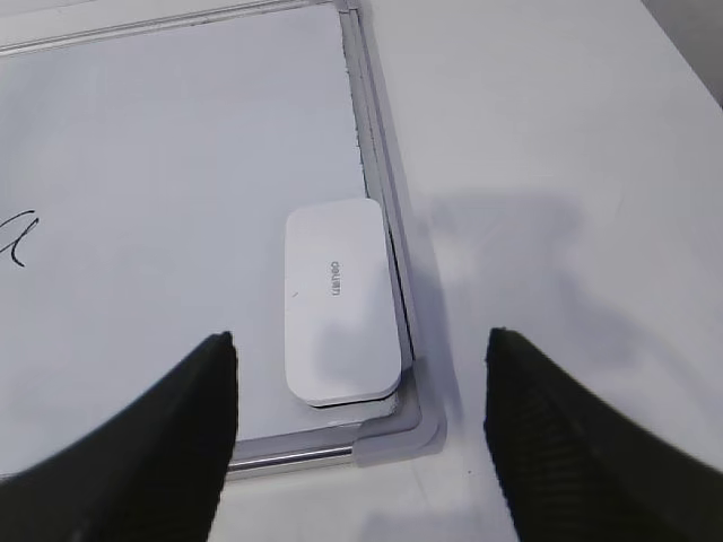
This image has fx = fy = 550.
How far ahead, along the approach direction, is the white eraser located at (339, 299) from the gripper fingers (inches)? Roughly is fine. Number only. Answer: 6
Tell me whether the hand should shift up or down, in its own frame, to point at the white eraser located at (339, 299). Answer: down
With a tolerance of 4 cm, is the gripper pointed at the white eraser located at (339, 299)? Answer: no
